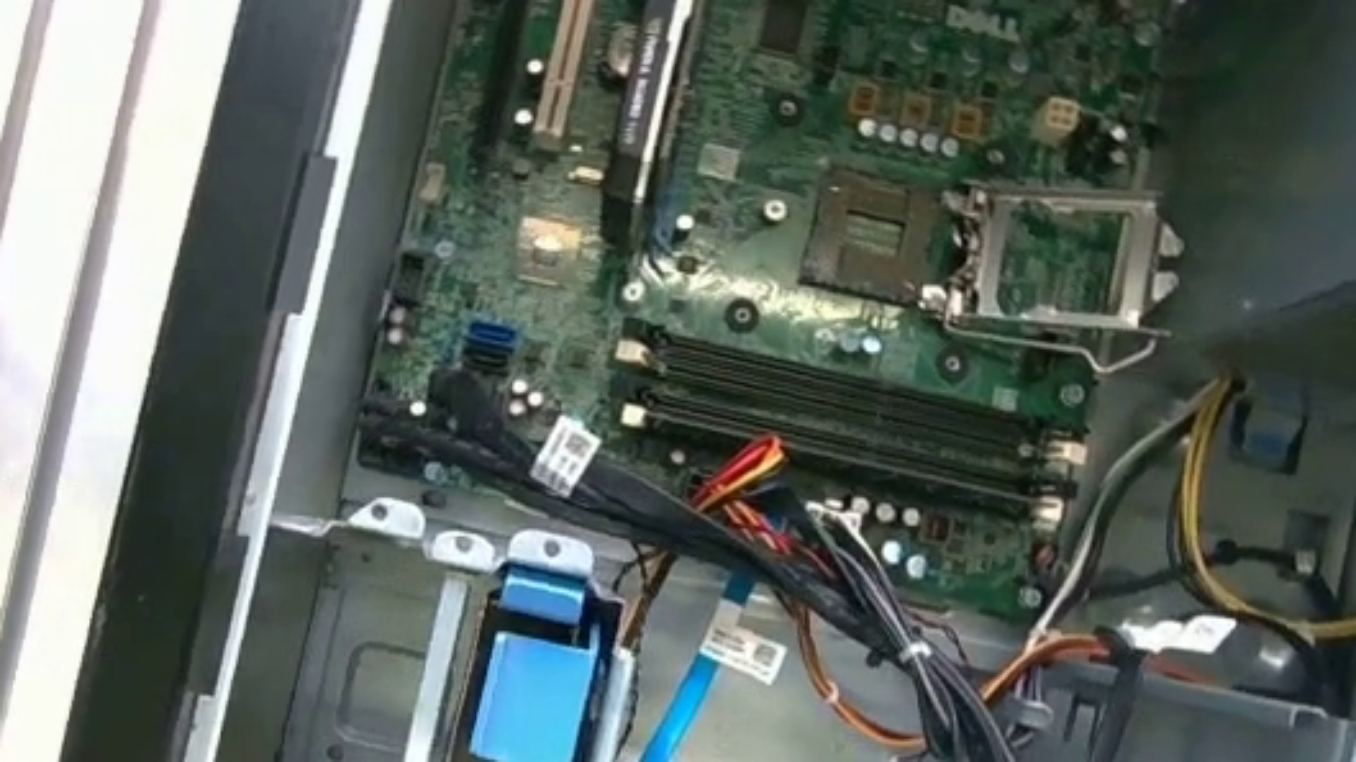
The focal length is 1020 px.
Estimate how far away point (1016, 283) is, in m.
0.35
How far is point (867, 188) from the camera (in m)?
0.35
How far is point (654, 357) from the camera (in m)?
0.34
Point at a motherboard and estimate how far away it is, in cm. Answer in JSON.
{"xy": [780, 168], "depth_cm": 35.4}
